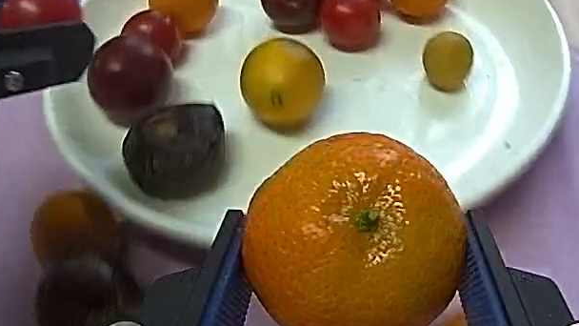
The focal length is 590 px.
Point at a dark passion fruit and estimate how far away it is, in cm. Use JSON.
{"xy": [175, 151], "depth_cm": 22.5}
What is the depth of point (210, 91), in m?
0.288
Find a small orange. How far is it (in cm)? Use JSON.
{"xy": [73, 225], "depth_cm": 19.6}
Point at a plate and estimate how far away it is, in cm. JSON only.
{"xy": [507, 115], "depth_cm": 26.3}
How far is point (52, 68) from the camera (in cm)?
14.3
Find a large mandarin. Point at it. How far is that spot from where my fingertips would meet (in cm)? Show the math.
Where the fingertips would meet: at (362, 238), depth ≈ 12.9 cm
Large mandarin: at (354, 239), depth ≈ 9.9 cm
Ahead = object depth - fingertip depth = 9.9 - 12.9 = -3.0 cm
Right of the fingertips ≈ -0.2 cm
Down from the fingertips ≈ -0.8 cm
Distance = sqrt(ahead^2 + right^2 + down^2) = sqrt((-3.0)^2 + (-0.2)^2 + (-0.8)^2) = 3.1 cm
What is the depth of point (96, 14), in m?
0.301
